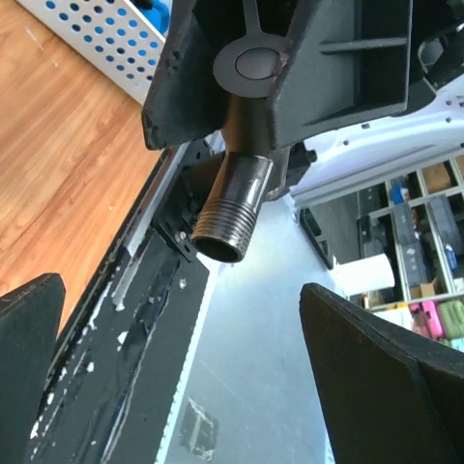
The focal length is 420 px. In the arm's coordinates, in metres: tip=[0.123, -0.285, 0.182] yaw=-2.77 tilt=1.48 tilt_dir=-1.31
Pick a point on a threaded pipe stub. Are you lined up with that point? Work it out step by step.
Threaded pipe stub: at (239, 203)
Going straight down, the gripper lands at: (180, 288)
Offset right in the picture ≈ -0.009 m (measured parallel to the ground, though from here the point appears right of the landing spot)
Offset up in the picture ≈ 0.018 m
Picture right, in the arm's axes = (cos(yaw), sin(yaw)) = (cos(-2.77), sin(-2.77)) = (-0.932, -0.363)
Picture up, in the arm's axes = (-sin(yaw), cos(yaw)) = (0.363, -0.932)
Move = offset right · picture right + offset up · picture up = -0.009 · (-0.932, -0.363) + 0.018 · (0.363, -0.932) = (0.015, -0.014) m
Target = tip + move = (0.123, -0.285) + (0.015, -0.014) = (0.138, -0.299) m
Distance to move = √(0.015² + (-0.014)²) = 0.021 m
Lined up (within 0.02 m)? 0.021 ≥ 0.02, so no
